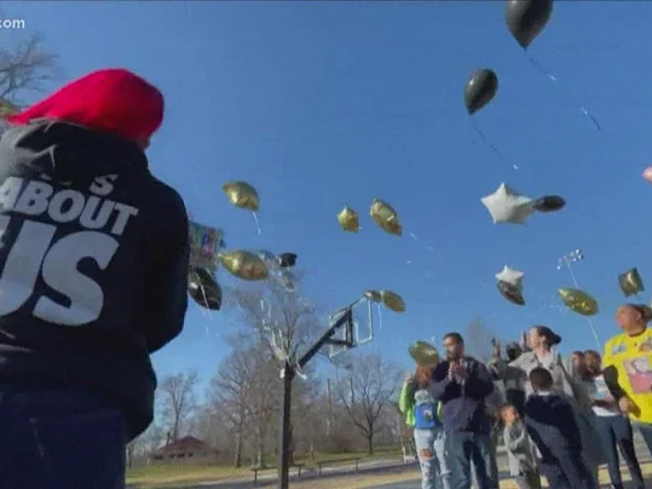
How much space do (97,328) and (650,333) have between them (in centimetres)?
411

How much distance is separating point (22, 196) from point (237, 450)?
36554 mm

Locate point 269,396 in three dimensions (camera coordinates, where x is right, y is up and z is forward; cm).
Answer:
(-304, -818, 3234)

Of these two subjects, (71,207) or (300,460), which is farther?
(300,460)

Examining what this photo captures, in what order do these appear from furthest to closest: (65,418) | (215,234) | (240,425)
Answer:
1. (240,425)
2. (215,234)
3. (65,418)

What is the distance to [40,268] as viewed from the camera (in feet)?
3.76

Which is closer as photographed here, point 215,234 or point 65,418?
point 65,418

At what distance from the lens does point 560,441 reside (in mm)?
4234

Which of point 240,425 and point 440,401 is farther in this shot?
point 240,425

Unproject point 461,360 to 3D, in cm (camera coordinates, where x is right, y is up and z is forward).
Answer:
(111, -95, 484)

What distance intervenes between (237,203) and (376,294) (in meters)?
2.51

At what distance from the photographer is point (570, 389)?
4781 mm

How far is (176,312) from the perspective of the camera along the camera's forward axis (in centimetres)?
130

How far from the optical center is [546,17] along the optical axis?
444 cm

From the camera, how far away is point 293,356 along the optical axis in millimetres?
11009

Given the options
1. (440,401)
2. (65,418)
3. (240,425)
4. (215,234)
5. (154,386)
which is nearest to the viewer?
(65,418)

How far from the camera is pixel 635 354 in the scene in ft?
13.5

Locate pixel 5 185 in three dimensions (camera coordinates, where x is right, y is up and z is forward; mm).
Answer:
(-640, 117, 1231)

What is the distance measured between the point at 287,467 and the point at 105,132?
8443mm

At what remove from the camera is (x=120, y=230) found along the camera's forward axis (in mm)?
1215

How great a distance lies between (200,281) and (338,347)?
28.2 ft

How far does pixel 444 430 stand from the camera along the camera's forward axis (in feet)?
15.5

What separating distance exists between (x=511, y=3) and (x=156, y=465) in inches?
1768
